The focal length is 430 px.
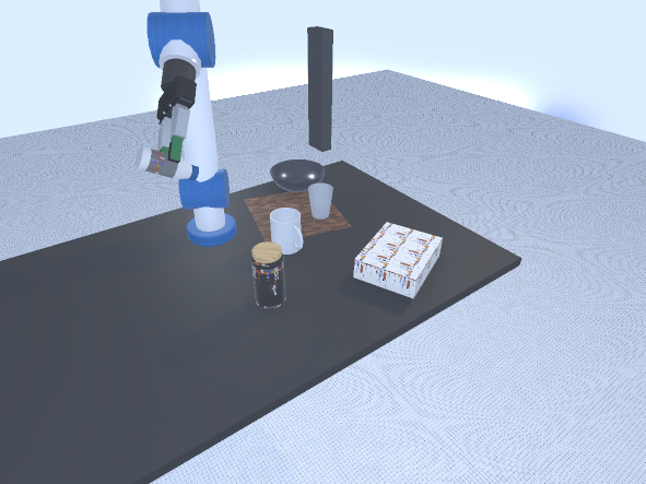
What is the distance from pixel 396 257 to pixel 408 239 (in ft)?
0.296

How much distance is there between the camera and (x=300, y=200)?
1456 mm

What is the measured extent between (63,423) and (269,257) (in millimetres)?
481

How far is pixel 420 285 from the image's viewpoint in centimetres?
108.0

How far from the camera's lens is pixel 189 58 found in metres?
0.875

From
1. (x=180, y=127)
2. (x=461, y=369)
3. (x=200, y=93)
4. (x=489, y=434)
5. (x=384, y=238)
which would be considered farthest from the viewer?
(x=461, y=369)

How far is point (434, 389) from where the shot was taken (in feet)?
6.412

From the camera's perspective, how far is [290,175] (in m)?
1.581

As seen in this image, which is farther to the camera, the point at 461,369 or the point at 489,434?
the point at 461,369

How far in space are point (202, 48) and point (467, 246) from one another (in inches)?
33.58

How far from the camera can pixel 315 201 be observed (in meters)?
1.316

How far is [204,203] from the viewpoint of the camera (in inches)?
46.10

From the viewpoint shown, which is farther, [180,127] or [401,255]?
[401,255]

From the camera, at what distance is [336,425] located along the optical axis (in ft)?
5.919

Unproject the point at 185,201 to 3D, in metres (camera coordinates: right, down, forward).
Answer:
(-0.369, -0.109, 1.160)

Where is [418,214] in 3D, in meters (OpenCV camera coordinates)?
(0.305, -0.088, 1.385)

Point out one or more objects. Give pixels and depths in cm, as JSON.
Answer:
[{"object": "mug", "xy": [286, 231], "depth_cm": 115.6}, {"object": "bottle", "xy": [164, 165], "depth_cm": 81.5}, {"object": "bowl", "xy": [296, 174], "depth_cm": 158.7}, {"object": "box", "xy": [398, 259], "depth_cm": 108.4}]

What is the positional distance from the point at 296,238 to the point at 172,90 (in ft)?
1.640
